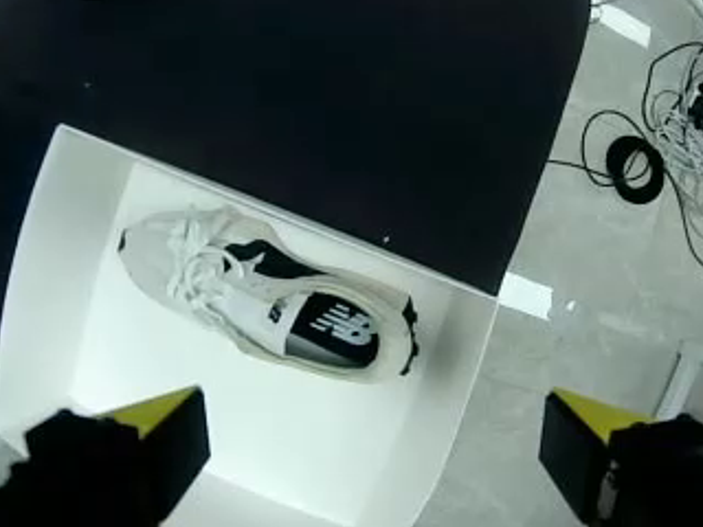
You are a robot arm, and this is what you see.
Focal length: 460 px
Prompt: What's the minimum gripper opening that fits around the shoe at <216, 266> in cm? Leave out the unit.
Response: 8.9

